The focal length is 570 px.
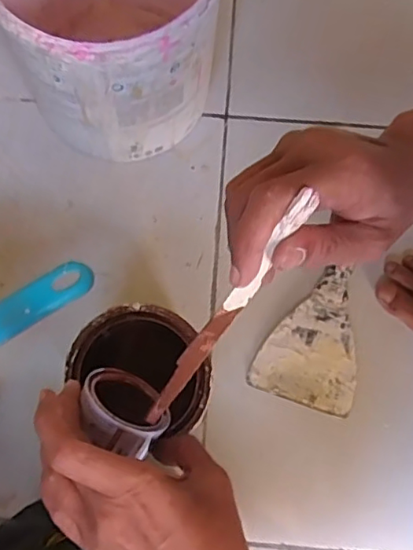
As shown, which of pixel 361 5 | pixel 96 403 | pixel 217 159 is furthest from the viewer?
pixel 361 5

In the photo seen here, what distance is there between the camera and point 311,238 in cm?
25.3

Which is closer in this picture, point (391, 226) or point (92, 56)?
point (391, 226)

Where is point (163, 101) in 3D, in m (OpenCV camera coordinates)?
(-0.037, -0.143, 0.466)

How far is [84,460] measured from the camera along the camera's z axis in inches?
10.75

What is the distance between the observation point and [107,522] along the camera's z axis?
284 mm

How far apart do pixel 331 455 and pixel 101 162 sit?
0.352 m

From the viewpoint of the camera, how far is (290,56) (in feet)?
2.323

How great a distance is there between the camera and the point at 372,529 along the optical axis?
0.507 meters

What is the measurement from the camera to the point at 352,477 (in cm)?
51.5

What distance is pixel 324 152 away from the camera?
0.846ft

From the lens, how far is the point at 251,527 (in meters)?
0.500

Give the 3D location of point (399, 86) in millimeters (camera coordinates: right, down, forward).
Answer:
(232, -230, 705)

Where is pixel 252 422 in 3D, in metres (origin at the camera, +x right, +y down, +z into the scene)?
(0.040, 0.135, 0.517)

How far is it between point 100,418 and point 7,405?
0.725 feet

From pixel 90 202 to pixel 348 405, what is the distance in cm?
31.0

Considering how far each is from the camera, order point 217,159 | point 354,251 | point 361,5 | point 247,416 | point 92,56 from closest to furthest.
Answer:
point 354,251 < point 92,56 < point 247,416 < point 217,159 < point 361,5

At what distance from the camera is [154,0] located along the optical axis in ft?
1.909

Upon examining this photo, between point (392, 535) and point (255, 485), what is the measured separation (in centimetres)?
12.7

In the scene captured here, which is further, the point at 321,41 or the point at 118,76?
the point at 321,41

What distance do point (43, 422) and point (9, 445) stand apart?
248 mm

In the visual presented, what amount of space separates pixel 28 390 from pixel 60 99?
260 mm

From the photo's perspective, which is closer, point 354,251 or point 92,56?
point 354,251
